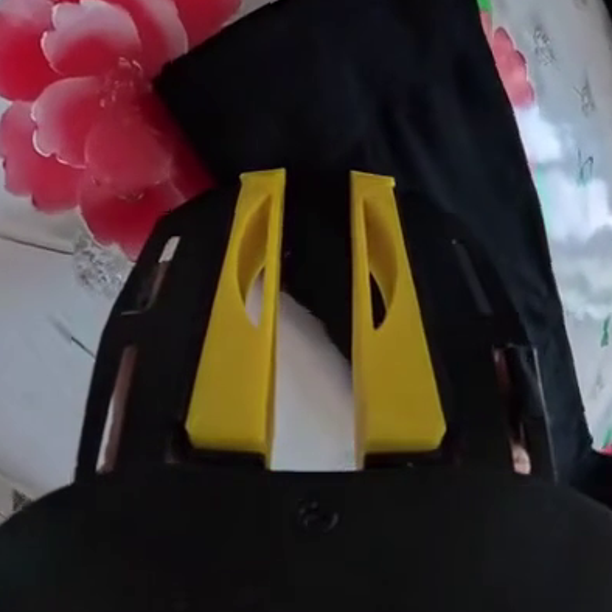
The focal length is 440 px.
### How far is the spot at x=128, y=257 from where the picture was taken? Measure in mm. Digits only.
168

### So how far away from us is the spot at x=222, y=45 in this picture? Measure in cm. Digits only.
15.4

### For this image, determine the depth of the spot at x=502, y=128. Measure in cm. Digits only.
24.8

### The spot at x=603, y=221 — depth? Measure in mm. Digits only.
451

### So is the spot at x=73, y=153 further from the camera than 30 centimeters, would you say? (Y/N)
N

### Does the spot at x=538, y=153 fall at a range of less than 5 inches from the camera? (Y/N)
N

